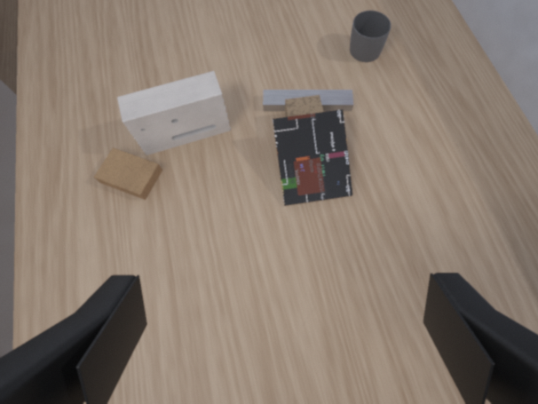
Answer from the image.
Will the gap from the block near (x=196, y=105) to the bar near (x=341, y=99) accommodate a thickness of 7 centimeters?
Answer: no
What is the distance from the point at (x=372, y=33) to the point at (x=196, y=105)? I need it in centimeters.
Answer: 27 centimeters
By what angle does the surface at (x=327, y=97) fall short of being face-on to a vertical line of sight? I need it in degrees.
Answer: 0 degrees
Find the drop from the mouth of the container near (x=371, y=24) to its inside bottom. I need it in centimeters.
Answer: 4 centimeters
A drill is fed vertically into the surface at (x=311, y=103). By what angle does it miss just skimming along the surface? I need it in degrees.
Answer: 90 degrees
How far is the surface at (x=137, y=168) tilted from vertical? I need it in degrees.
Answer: 90 degrees
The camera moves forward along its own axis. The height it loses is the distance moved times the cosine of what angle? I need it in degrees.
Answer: 22 degrees
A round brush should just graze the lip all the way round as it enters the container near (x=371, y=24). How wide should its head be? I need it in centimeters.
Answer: 5 centimeters
